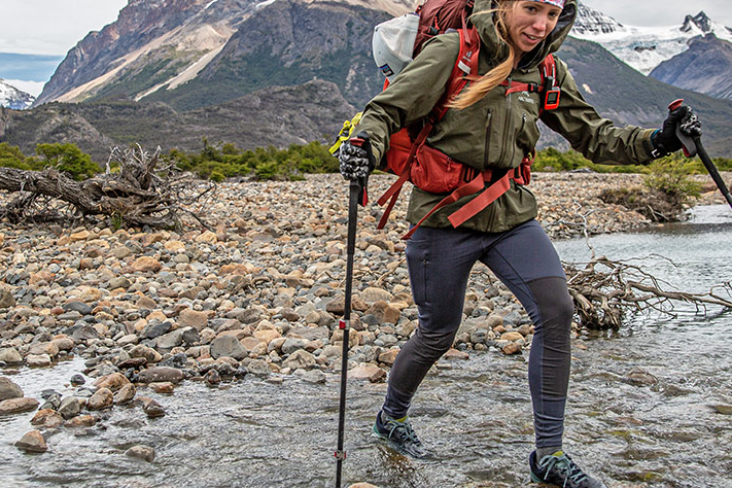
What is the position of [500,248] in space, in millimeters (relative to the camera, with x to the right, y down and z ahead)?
(756, 18, 4002)

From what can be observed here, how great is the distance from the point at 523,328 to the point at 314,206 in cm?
1174

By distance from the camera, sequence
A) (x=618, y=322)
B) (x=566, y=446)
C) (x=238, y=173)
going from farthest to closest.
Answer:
1. (x=238, y=173)
2. (x=618, y=322)
3. (x=566, y=446)

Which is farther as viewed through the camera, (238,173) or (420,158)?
(238,173)

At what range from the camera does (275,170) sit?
3401cm

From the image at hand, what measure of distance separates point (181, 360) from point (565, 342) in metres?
3.51

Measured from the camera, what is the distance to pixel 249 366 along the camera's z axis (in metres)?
6.11

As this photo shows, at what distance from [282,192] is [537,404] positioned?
66.4 ft

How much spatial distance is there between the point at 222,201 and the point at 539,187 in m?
15.7

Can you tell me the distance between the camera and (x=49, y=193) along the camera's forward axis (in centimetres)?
1185

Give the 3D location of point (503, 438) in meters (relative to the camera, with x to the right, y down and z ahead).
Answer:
(0.88, 1.24, 4.69)

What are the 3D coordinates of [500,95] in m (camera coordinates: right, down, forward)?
(0.74, -0.83, 3.84)

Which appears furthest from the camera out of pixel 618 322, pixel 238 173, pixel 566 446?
pixel 238 173

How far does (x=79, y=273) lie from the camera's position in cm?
886

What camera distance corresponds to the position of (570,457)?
437 cm

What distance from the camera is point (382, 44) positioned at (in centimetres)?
415

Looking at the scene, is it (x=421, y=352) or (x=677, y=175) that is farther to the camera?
(x=677, y=175)

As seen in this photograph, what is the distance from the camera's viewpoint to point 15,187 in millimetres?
11941

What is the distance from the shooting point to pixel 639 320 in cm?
898

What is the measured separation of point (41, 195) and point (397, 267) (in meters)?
6.65

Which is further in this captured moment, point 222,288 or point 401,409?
point 222,288

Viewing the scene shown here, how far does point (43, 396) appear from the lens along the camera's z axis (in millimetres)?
5145

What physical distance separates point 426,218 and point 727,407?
10.0 feet
